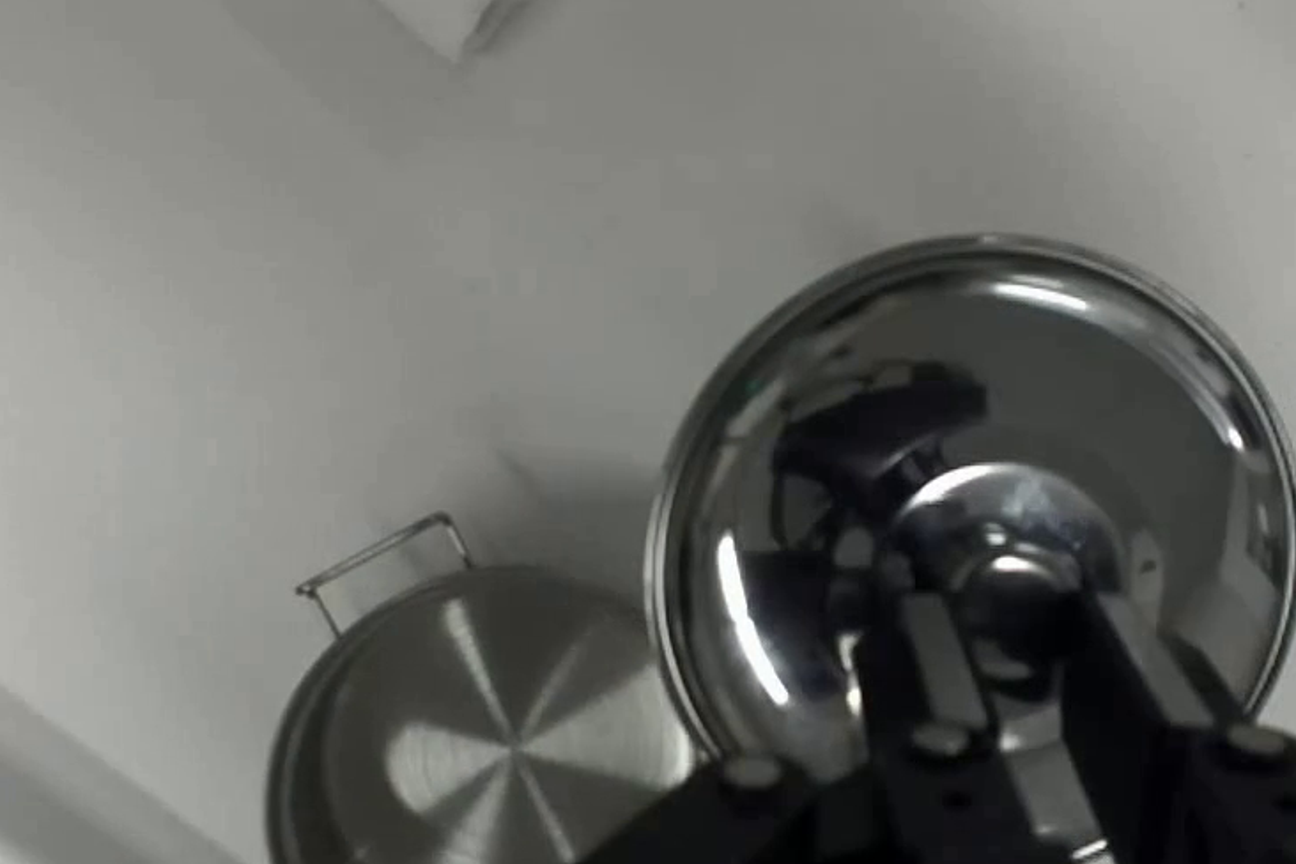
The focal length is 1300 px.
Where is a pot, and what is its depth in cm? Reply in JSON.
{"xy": [473, 769], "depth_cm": 30.0}
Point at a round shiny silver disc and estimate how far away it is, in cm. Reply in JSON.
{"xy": [1057, 379], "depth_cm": 19.0}
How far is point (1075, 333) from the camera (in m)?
0.190
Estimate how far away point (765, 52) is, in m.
0.291
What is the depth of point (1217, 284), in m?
0.322
